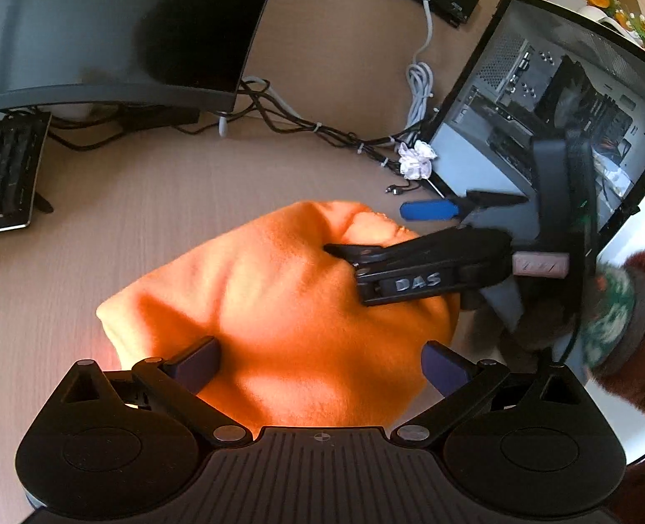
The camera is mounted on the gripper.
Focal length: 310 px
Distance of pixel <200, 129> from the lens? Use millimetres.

Roughly 370 millimetres.

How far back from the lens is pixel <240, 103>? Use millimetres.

Roughly 410 millimetres.

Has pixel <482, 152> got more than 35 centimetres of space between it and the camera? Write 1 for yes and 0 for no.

1

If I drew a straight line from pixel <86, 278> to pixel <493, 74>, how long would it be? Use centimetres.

Roughly 59.2 centimetres.

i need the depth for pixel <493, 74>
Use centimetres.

Roughly 38.9 centimetres.

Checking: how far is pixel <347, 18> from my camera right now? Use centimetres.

Roughly 37.5 centimetres.

